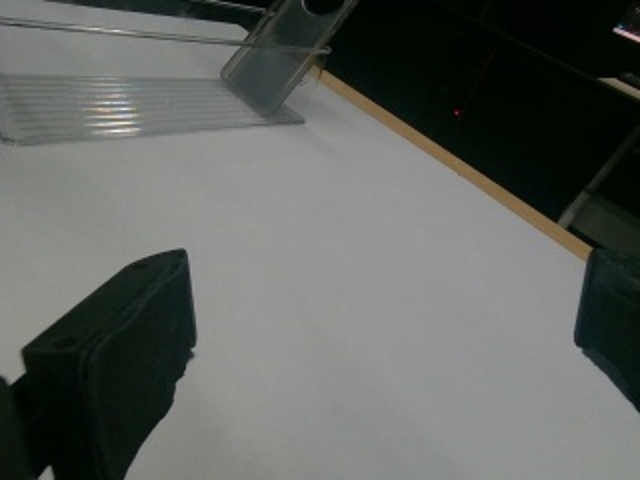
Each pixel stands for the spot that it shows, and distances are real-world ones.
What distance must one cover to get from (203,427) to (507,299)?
0.224m

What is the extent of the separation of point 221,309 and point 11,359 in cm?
8.4

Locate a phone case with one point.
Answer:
(285, 49)

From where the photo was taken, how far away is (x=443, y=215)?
373mm

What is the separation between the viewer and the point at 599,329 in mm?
84

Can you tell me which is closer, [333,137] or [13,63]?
[13,63]

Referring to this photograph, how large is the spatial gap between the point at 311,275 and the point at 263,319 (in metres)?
0.048

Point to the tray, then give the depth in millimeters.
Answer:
(111,95), 347 millimeters

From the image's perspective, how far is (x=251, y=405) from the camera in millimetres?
185

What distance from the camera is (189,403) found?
0.584 ft

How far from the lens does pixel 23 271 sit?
202mm

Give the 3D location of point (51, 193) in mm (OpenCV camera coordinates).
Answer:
(-147, -26, 246)

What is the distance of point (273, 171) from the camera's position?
0.340m

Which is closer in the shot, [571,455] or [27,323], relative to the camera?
[27,323]

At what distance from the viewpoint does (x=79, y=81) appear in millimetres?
345

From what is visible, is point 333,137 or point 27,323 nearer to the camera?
point 27,323

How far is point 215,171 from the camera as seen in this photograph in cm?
31.5

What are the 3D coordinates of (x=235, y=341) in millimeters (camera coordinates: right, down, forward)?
(-40, 48, 208)

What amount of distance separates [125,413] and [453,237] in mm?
314
